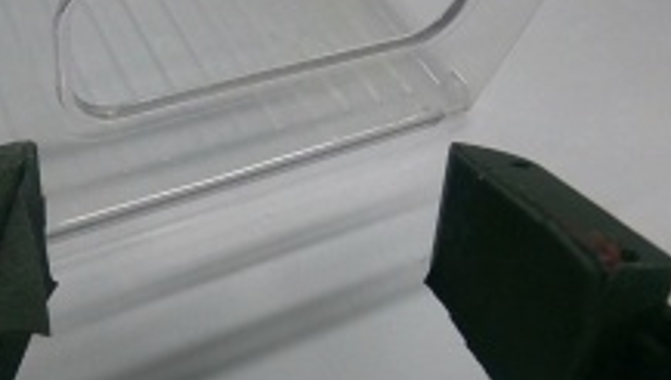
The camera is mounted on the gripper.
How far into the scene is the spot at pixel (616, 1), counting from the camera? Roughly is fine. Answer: 26 centimeters
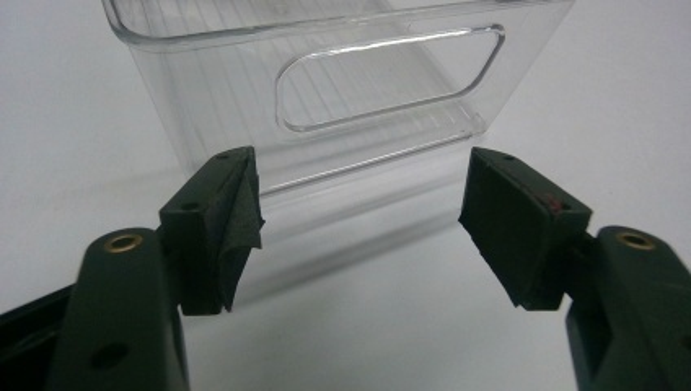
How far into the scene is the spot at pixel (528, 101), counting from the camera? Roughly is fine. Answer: 22 centimeters
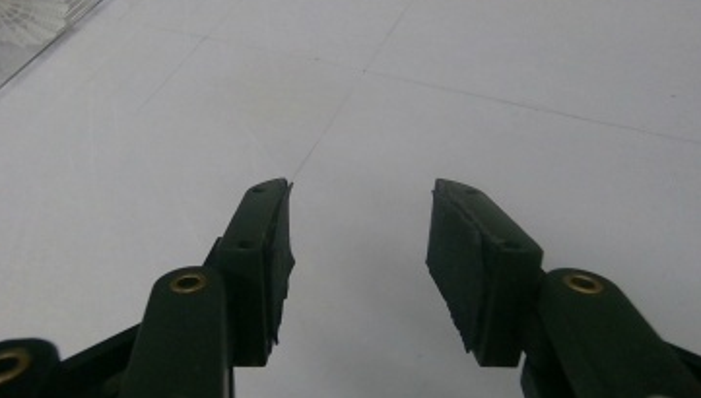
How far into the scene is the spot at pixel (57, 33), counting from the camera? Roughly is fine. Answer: 31 centimeters
